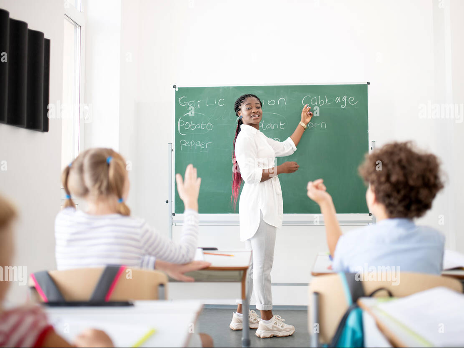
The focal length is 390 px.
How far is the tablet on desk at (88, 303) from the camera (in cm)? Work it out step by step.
Opposite edges: (42, 303), (133, 304)
Actual span ≈ 27.3 cm
Apparent span = √((133 − 42)² + (304 − 303)²) = 91 px
Distance = focal length × actual span ÷ apparent span = 390 × 27.3 ÷ 91 = 117.0 cm
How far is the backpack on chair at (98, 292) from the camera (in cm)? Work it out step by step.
Opposite edges: (30, 276), (126, 268)
Actual span ≈ 31.8 cm
Apparent span = √((126 − 30)² + (276 − 268)²) = 96 px
Distance = focal length × actual span ÷ apparent span = 390 × 31.8 ÷ 96 = 129.2 cm
